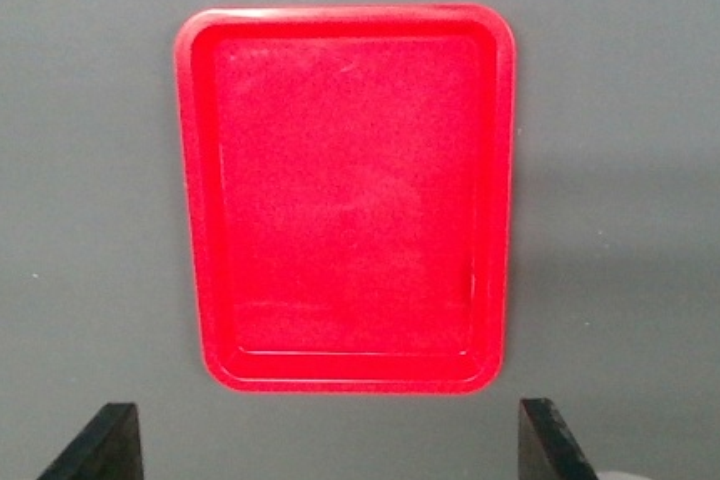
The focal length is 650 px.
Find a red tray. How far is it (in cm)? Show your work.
Position in the image: (346, 131)
Endpoints: (344, 7), (344, 390)
Size in the image = 390 - 7 = 383 px
Real size ≈ 32.8 cm
Distance from the camera = focal length · real size / size in the image = 650 · 32.8 / 383 = 55.7 cm
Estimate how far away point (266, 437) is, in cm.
62.0
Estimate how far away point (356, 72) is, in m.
0.527
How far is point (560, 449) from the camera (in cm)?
12.4
